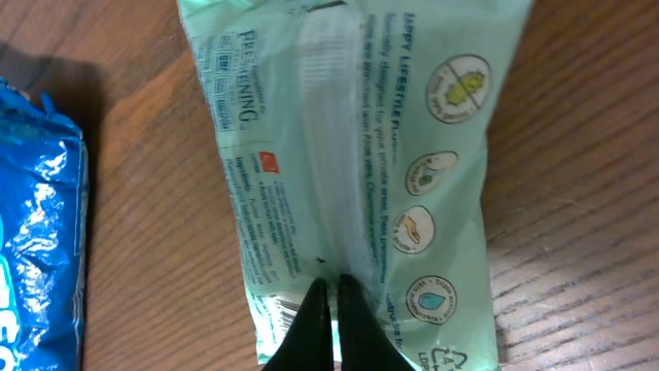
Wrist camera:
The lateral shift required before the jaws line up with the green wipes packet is 0.6 in to the right.
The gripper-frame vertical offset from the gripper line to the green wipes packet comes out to 1.6 in up.
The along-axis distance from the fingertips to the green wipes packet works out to 0.5 in.
